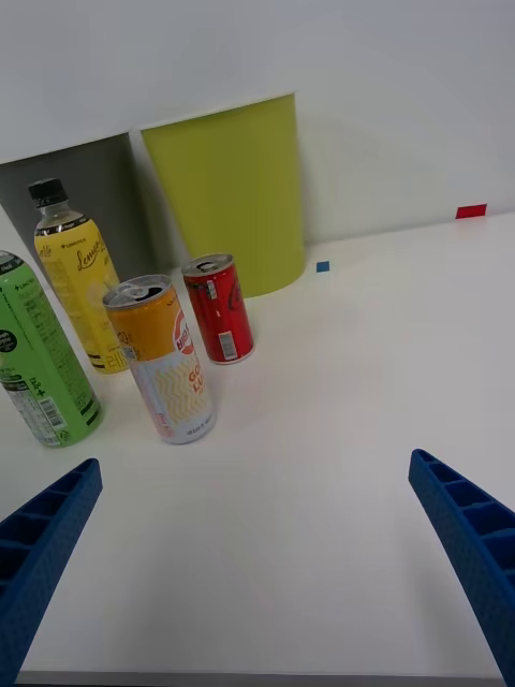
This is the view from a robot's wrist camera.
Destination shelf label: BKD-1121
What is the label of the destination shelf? The destination shelf label is BKD-1121.
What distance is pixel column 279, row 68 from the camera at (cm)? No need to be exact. About 58 centimetres.
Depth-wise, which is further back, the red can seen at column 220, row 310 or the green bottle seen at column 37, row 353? The red can.
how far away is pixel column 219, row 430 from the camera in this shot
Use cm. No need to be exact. About 36 centimetres.
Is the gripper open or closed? It is open.
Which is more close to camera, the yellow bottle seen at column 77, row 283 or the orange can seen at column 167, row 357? The orange can.
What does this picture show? A gripper with two blue fingers faces a white surface holding drink bottles and cans, with two bins standing behind them.
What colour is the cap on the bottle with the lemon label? The cap is black.
